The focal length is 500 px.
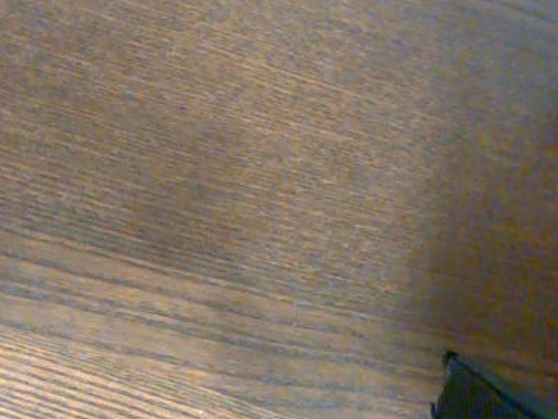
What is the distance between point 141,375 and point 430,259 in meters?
0.108

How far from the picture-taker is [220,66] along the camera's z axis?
18.5cm

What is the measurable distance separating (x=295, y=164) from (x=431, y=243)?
0.056m

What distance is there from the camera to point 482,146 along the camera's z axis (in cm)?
20.2

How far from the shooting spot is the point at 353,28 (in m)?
0.202

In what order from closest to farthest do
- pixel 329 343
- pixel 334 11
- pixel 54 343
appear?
pixel 54 343
pixel 329 343
pixel 334 11

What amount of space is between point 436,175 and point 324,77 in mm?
55

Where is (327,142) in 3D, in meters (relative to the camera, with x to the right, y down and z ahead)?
(0.017, -0.024, 0.188)

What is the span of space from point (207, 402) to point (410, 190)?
4.09 inches

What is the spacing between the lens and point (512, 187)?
0.200m

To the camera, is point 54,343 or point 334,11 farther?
point 334,11

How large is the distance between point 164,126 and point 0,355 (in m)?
0.094

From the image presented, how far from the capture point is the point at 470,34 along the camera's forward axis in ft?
0.698

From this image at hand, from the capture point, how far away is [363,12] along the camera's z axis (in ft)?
0.670

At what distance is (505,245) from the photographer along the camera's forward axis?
194 mm

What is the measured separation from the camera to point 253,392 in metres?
0.161

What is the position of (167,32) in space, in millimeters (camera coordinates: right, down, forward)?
(-42, -67, 183)

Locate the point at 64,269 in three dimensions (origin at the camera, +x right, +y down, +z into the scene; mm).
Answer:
(-71, 20, 156)

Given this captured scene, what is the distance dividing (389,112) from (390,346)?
8.6 cm

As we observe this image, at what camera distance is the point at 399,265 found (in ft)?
0.600

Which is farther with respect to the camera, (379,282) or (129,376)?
(379,282)

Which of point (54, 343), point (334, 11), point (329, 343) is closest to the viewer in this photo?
point (54, 343)

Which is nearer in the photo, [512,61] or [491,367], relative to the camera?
[491,367]
